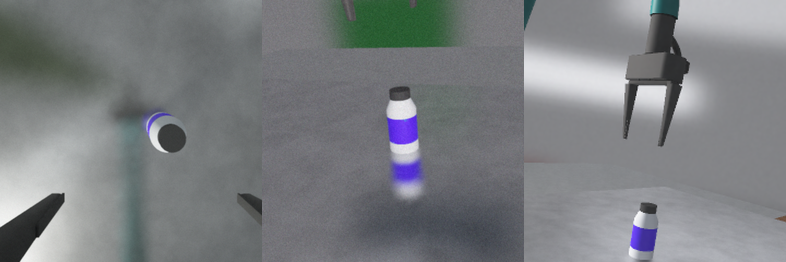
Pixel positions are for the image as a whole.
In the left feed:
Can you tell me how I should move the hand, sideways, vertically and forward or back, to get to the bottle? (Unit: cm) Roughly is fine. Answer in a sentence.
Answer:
Seen from the gripper's frame, the fingertips reach the bottle by moving 2 centimeters to the right, 3 centimeters up and 11 centimeters forward.
